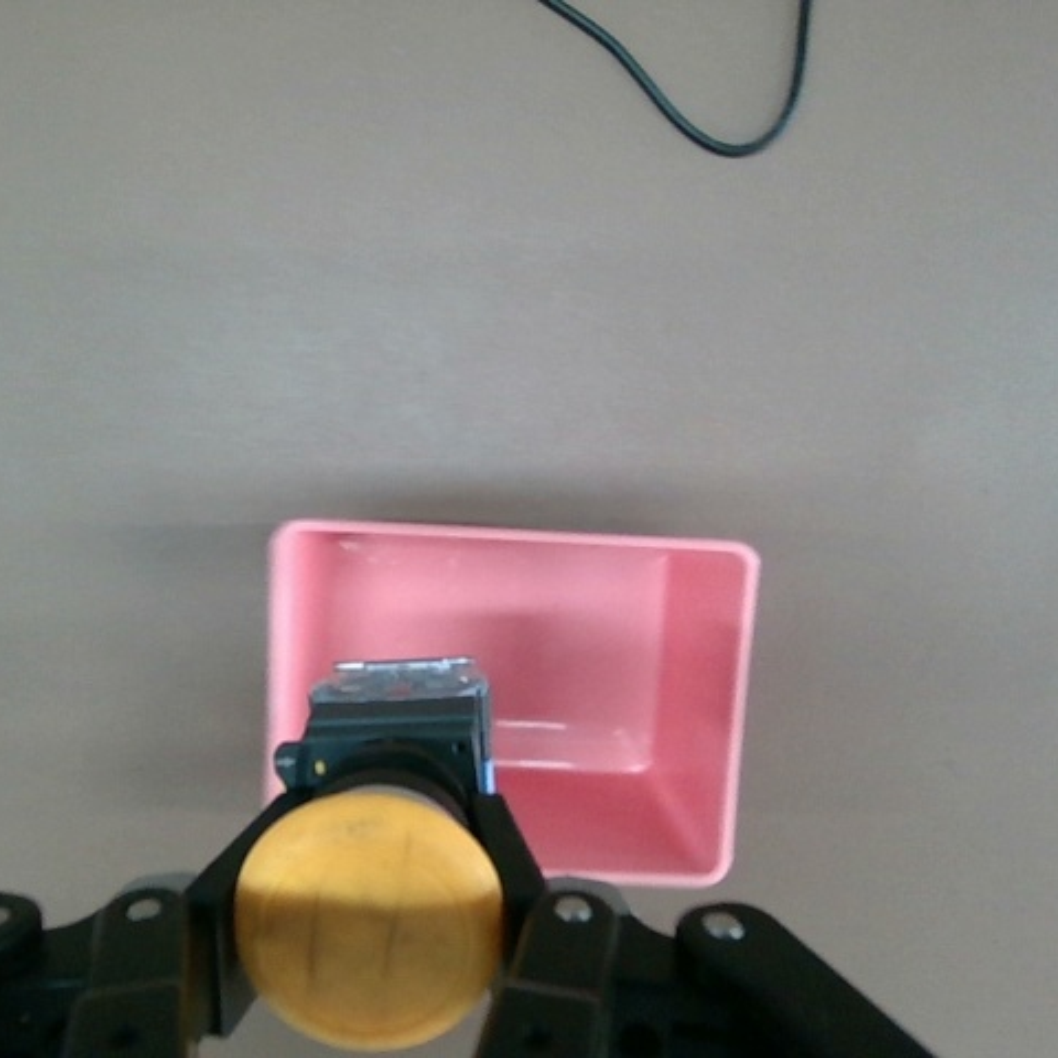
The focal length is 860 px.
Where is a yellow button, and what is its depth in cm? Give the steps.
Position in the image: (369, 902)
Endpoints: (236, 921), (501, 921)
Apparent size = 501 - 236 = 265 px
Real size ~ 3.7 cm
Depth = focal length * real size / apparent size = 860 * 3.7 / 265 = 12.0 cm
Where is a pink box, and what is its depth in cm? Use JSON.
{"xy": [609, 640], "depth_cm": 32.6}
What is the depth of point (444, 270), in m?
0.313
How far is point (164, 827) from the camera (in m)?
0.333
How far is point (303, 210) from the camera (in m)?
0.310
